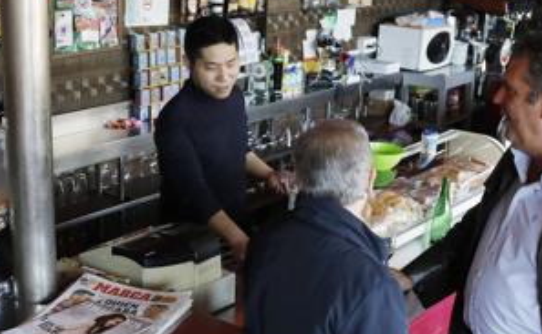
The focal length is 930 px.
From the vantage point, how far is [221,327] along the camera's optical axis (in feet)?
8.34

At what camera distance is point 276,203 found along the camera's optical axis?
198 inches

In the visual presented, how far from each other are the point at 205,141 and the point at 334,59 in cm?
389

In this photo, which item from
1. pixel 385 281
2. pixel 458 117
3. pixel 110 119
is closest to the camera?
pixel 385 281

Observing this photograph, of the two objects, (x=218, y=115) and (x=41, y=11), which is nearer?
(x=41, y=11)

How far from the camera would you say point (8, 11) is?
7.91ft

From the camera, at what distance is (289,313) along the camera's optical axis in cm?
215

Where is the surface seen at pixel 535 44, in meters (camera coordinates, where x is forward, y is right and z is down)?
(2.56, 0.71, -0.33)

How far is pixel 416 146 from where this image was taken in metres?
4.26

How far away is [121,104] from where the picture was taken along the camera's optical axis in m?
5.79

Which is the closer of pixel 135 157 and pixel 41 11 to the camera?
pixel 41 11

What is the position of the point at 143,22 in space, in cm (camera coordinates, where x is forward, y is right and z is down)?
(584, -80, -90)

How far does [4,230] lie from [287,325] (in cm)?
96

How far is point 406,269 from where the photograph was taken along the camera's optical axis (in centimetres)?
311

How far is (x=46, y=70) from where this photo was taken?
2.50 meters

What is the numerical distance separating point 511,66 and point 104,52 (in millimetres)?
3484

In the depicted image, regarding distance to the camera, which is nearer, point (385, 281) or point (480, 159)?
point (385, 281)

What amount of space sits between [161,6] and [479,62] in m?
3.15

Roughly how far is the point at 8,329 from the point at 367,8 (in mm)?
5919

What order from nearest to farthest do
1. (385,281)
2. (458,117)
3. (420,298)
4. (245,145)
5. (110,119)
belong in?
(385,281) < (420,298) < (245,145) < (110,119) < (458,117)

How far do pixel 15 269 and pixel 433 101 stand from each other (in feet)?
16.9

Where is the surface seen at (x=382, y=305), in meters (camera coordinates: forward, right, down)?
(2.07, 0.25, 0.31)

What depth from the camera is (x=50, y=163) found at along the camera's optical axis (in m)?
2.57
